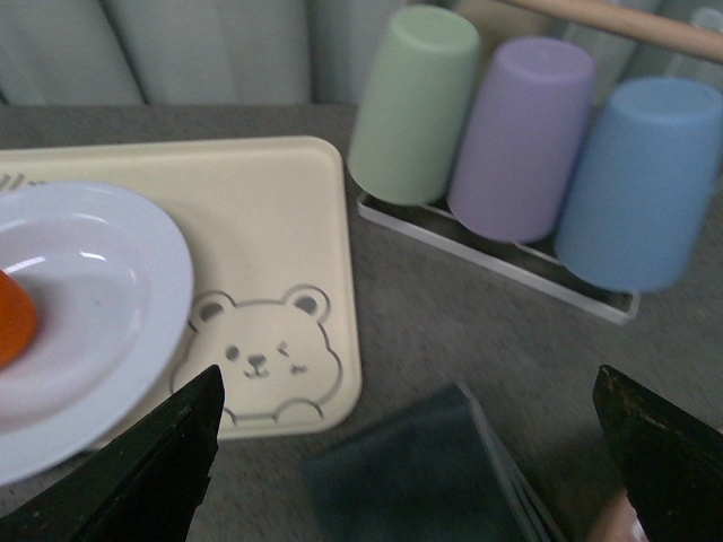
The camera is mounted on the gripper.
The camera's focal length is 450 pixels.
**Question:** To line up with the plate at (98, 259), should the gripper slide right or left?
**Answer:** left

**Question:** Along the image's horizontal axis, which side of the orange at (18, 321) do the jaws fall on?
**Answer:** right

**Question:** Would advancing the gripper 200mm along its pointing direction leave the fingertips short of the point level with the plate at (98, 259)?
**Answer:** yes

